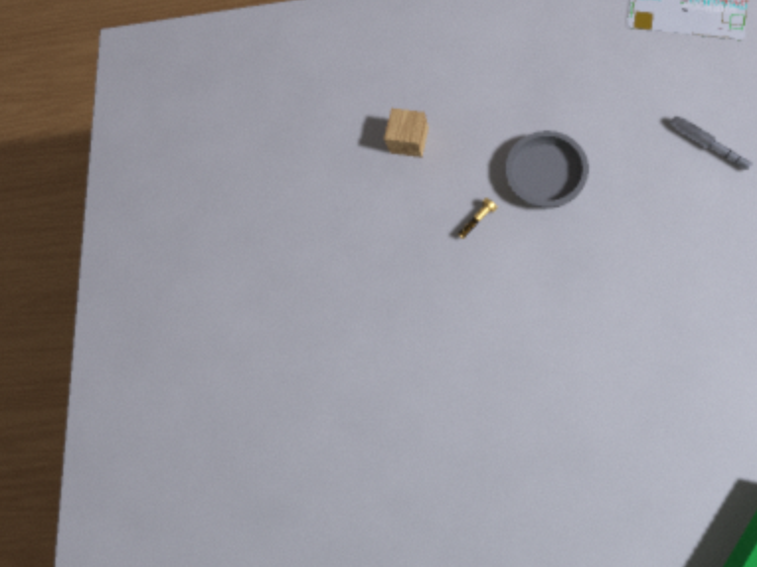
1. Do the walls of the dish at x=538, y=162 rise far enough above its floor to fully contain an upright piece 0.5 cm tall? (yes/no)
Yes.
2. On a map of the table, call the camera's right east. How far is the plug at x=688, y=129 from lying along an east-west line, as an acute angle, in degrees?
41°.
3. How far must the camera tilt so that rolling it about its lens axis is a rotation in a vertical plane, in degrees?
73°.
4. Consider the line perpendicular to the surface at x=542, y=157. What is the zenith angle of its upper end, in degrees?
1°.
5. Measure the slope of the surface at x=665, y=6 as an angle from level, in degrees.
0°.
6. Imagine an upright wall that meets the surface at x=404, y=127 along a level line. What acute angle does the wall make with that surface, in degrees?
90°.
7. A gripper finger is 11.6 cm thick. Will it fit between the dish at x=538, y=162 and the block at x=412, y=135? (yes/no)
No.
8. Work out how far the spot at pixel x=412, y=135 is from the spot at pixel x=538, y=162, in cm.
9.3 cm.
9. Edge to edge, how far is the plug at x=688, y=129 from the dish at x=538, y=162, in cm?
6.8 cm.
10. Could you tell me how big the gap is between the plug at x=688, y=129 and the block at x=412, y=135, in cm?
17.5 cm.
